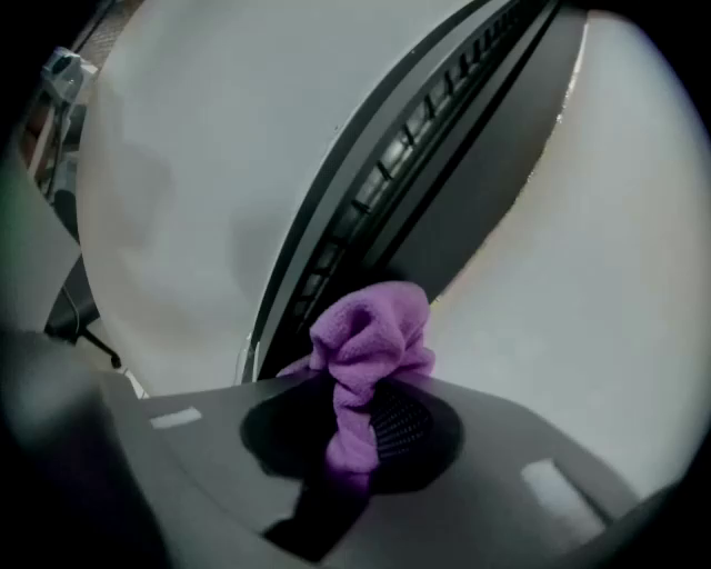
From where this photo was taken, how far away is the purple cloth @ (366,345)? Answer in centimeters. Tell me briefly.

7.8 cm from the camera.

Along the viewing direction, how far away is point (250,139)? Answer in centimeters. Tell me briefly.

Looks like 9.9 cm.

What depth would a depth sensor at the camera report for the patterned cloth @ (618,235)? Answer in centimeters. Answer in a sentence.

I don't see any patterned cloth in this image.

